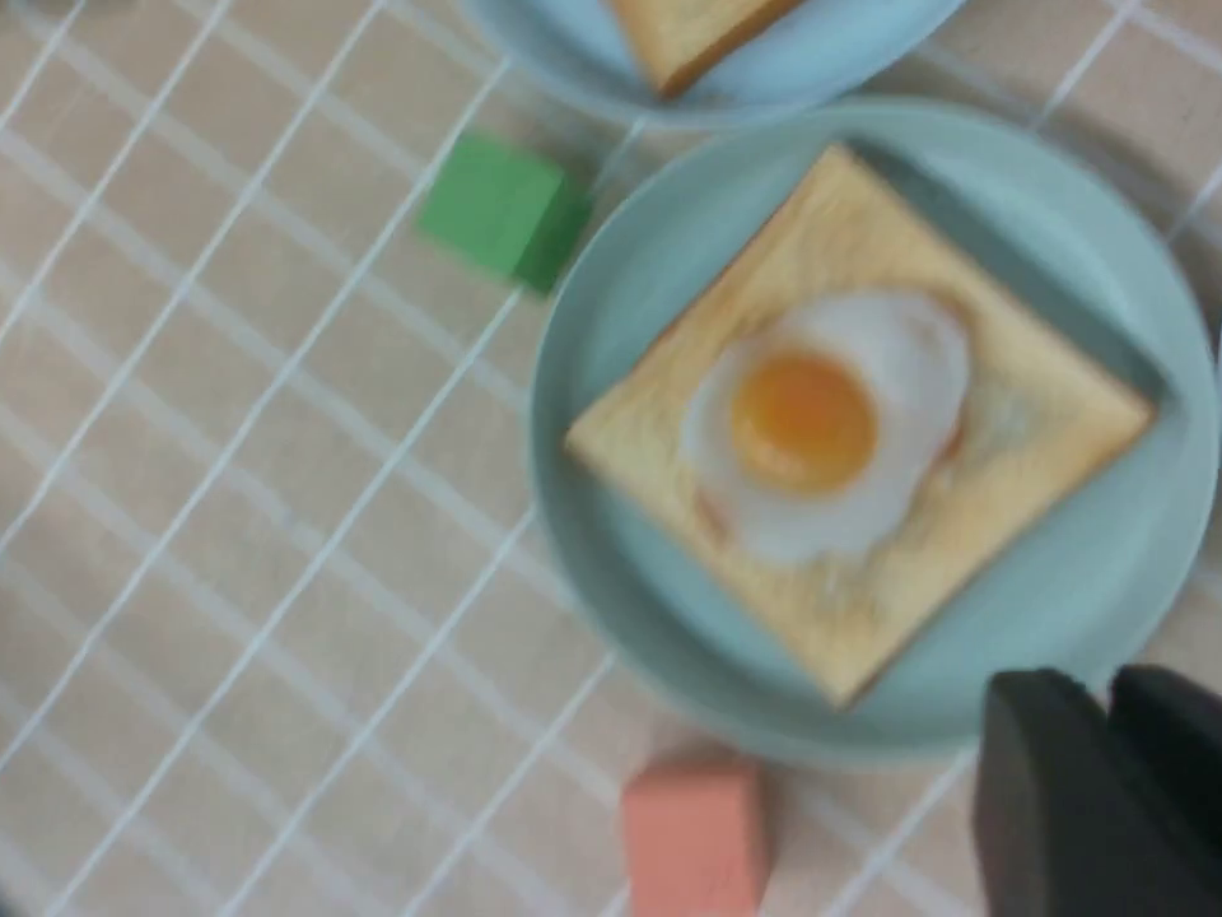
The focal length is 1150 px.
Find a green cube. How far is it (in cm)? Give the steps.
Location: (509, 208)
Opposite edges: (437, 177), (576, 244)
Size in the image = √((576 − 437)² + (244 − 177)²) = 154 px
Real size ≈ 4.6 cm
Distance from the camera = focal length × real size / size in the image = 1150 × 4.6 / 154 = 34.4 cm
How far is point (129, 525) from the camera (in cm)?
39.7
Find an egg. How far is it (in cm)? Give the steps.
Location: (820, 418)
Opposite edges: (742, 546), (902, 292)
Size in the image = √((902 − 742)² + (546 − 292)²) = 300 px
Real size ≈ 8.3 cm
Distance from the camera = focal length × real size / size in the image = 1150 × 8.3 / 300 = 31.8 cm
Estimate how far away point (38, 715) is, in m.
0.403
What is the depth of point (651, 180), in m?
0.340
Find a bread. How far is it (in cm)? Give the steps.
Location: (1052, 418)
Opposite edges: (718, 578), (994, 280)
Size in the image = √((994 − 718)² + (578 − 280)²) = 406 px
Real size ≈ 11.1 cm
Distance from the camera = focal length × real size / size in the image = 1150 × 11.1 / 406 = 31.4 cm
